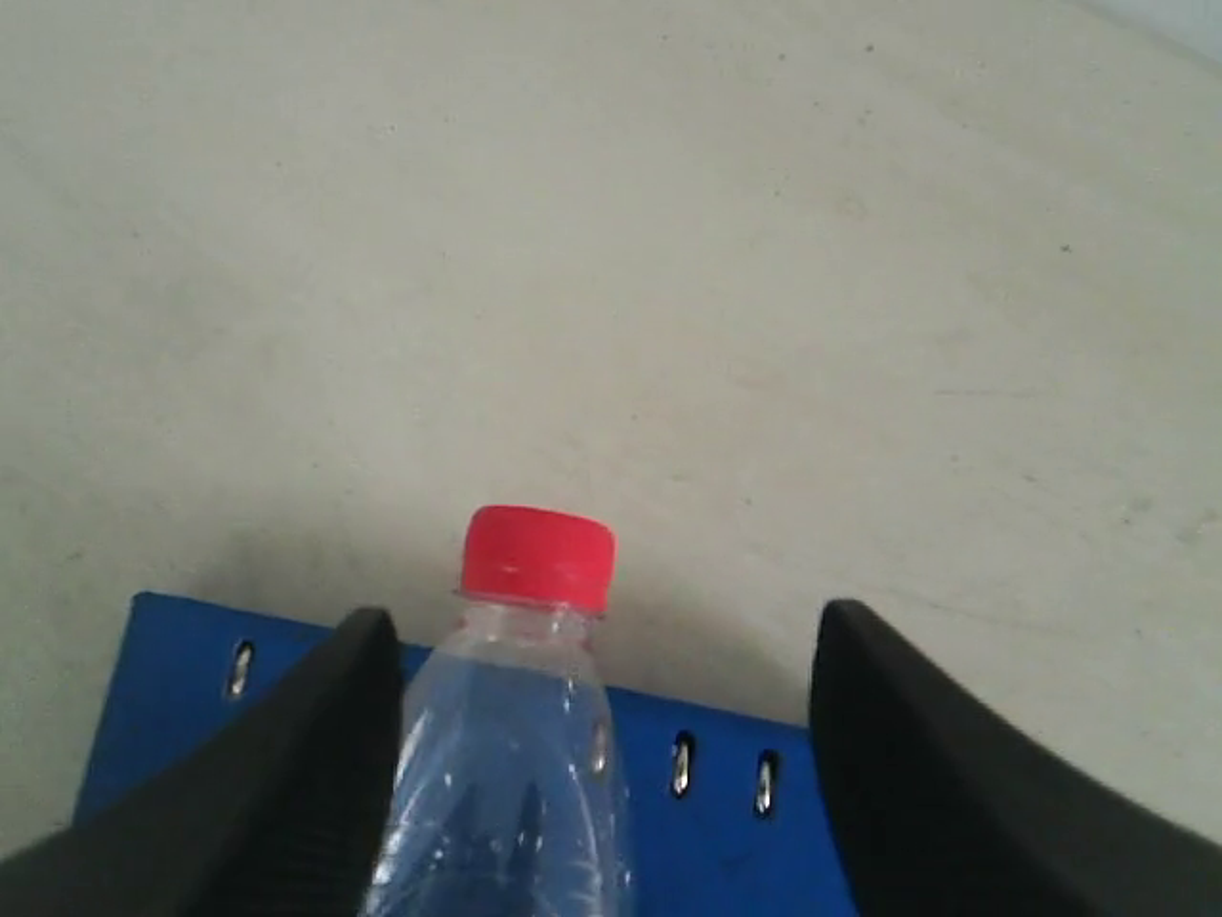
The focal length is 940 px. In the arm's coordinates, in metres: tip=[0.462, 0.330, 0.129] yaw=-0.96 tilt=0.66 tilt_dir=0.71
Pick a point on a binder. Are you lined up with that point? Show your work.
Binder: at (736, 845)
Going straight down, the gripper lands at: (631, 689)
Error right in the picture ~ 0.023 m
Error up in the picture ~ -0.033 m
Picture right, in the arm's axes = (cos(yaw), sin(yaw)) = (cos(-0.96), sin(-0.96)) = (0.574, -0.819)
Picture up, in the arm's axes = (-sin(yaw), cos(yaw)) = (0.819, 0.574)
Move = error right * picture right + error up * picture up = 0.023 * (0.574, -0.819) + (-0.033) * (0.819, 0.574) = (-0.014, -0.038) m
Target = tip + move = (0.462, 0.330) + (-0.014, -0.038) = (0.448, 0.292) m
Distance to move = sqrt((-0.014)**2 + (-0.038)**2) = 0.040 m
Lined up (within 0.02 m)? 0.040 >= 0.02, so no
